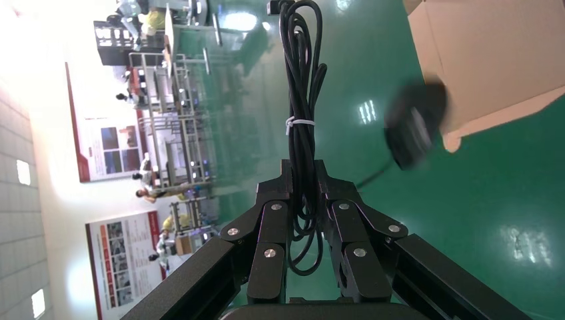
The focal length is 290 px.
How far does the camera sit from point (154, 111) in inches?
158.03

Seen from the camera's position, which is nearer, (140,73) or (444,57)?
(444,57)

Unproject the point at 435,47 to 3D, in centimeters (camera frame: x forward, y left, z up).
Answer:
(48.0, -25.4, 19.3)

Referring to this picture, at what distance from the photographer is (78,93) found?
4.01m

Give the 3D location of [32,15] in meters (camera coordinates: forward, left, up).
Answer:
(3.917, 3.404, 2.013)

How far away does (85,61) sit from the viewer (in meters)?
4.06

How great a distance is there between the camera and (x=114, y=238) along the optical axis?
401.4 cm

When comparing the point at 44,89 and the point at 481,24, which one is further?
the point at 44,89

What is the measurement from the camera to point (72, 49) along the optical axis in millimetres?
4028

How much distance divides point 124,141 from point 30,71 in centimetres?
148.2

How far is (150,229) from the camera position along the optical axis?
416.6cm

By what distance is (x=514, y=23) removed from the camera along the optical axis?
0.36 metres

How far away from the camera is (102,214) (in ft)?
13.23

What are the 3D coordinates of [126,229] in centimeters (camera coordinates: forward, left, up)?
(406.6, 221.6, -93.2)

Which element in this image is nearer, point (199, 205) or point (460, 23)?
point (460, 23)

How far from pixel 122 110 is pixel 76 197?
1.36 metres

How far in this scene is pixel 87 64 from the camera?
4067mm

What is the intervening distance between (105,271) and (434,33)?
4.72 meters

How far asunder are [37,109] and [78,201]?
4.415 feet

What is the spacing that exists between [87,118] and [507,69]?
477.6 cm

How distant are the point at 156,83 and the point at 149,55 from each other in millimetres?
384
